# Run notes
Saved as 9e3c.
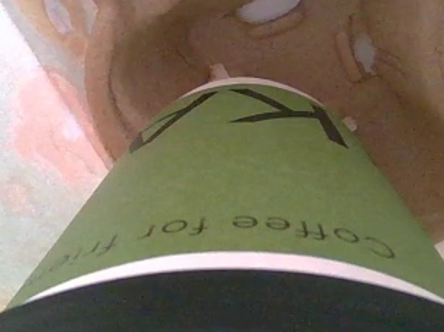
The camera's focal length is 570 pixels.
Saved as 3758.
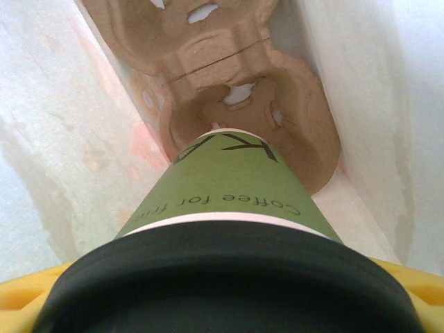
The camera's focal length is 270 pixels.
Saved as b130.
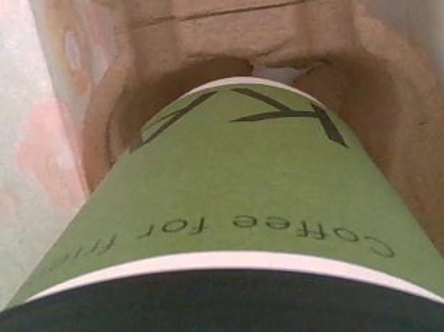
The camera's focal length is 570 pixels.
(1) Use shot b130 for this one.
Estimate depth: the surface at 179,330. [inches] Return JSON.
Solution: {"answer_in": 2.0}
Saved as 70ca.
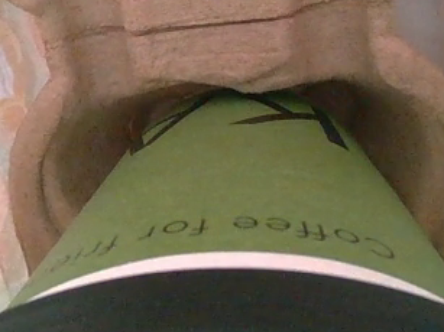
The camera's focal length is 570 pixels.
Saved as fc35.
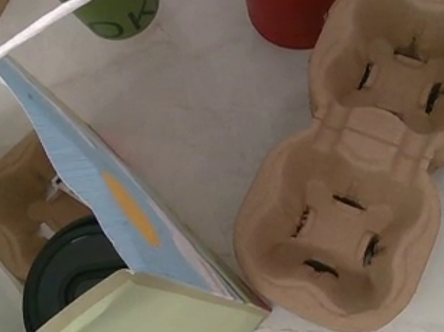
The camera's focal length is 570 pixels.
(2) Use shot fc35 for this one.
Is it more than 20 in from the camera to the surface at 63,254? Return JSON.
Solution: {"answer": false}
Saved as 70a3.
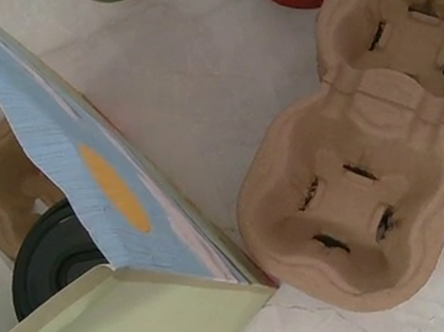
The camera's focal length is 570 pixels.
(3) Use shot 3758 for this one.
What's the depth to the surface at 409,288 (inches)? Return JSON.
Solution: {"answer_in": 2.7}
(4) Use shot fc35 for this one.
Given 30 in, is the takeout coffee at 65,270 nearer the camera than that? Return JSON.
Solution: {"answer": true}
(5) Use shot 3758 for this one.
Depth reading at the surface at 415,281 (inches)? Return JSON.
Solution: {"answer_in": 2.8}
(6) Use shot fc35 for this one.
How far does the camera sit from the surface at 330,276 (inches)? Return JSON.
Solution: {"answer_in": 13.4}
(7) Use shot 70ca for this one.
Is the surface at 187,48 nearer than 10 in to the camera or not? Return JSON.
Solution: {"answer": true}
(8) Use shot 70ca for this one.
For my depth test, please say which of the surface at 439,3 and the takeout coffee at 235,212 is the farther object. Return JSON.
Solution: {"answer": "surface at 439,3"}
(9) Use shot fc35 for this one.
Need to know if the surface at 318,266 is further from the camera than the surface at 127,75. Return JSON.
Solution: {"answer": false}
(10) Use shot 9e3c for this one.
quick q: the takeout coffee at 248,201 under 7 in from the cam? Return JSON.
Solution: {"answer": true}
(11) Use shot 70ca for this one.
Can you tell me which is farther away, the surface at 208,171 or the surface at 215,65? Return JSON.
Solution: {"answer": "surface at 215,65"}
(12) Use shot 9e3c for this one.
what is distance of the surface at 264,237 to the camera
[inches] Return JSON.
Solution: {"answer_in": 2.6}
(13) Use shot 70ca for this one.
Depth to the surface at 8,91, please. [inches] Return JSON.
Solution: {"answer_in": 6.4}
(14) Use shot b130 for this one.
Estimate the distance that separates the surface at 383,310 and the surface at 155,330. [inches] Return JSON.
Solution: {"answer_in": 0.8}
